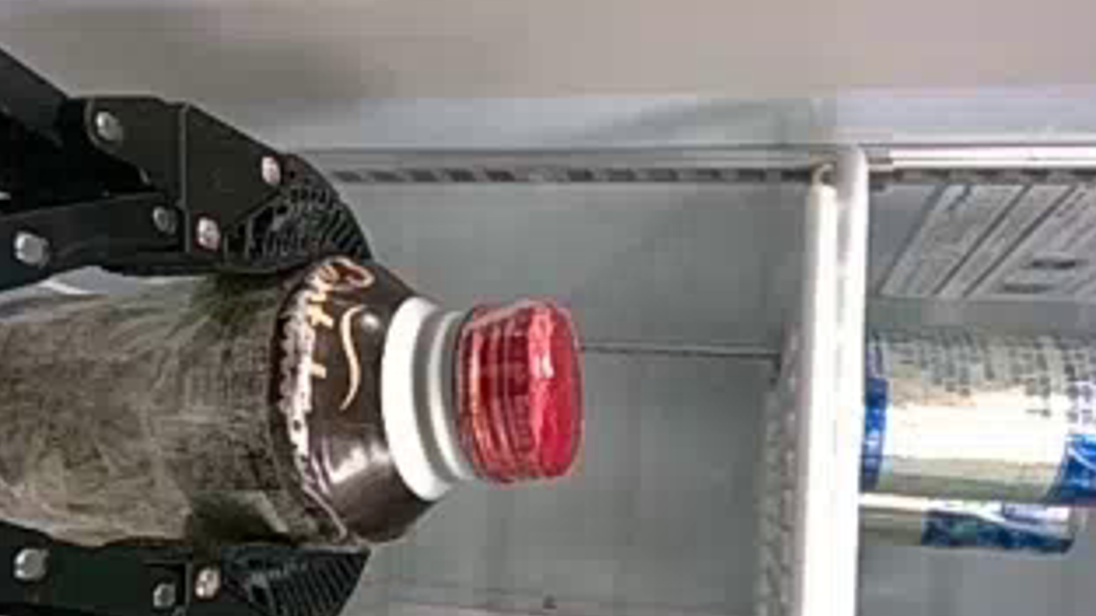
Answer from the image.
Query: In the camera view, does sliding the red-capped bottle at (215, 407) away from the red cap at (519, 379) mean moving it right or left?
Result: left
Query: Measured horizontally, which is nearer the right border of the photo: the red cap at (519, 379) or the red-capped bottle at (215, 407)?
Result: the red cap
